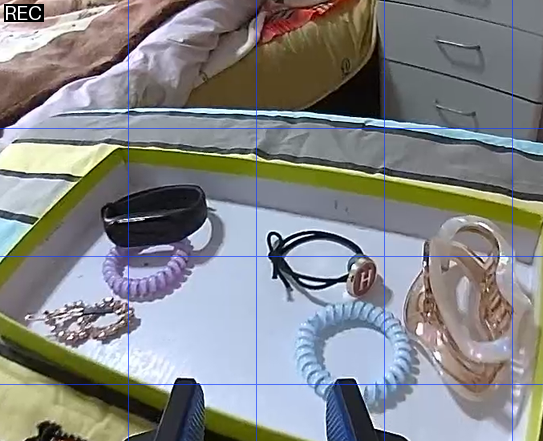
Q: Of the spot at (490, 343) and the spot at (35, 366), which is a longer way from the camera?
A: The spot at (35, 366)
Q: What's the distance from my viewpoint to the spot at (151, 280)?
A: 10 inches
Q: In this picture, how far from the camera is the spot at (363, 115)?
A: 46 inches
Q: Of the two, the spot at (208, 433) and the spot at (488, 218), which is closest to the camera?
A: The spot at (208, 433)
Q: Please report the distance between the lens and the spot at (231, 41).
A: 34 inches
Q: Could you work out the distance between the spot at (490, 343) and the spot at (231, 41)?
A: 32 inches
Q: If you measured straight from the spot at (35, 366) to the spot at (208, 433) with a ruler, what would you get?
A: 4 inches
